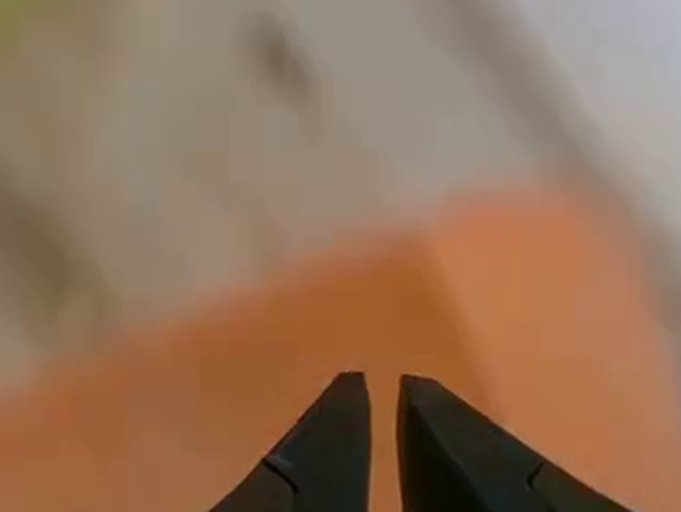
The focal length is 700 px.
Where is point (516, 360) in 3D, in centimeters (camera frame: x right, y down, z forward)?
(4.4, 2.6, 17.6)

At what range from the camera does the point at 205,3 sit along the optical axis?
158 millimetres

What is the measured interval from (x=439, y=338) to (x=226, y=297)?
0.174 feet

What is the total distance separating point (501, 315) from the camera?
175 millimetres

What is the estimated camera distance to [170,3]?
156 mm

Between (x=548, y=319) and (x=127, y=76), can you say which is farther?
(x=548, y=319)

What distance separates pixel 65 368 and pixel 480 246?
103 millimetres

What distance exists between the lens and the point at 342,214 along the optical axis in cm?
16.7

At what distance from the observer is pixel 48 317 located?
157mm

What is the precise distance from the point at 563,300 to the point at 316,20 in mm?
91

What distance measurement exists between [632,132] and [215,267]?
108mm

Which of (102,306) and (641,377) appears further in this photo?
(641,377)

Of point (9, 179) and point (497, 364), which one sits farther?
point (497, 364)

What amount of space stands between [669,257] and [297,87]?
0.341 feet

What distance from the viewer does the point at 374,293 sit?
6.66 inches

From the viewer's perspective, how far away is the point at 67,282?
0.16 m

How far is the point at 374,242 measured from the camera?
168 mm

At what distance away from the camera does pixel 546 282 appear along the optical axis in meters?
0.18

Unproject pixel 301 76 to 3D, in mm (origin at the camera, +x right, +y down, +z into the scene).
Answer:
(-9, -41, 163)

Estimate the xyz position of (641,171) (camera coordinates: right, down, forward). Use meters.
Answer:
(0.075, -0.021, 0.178)
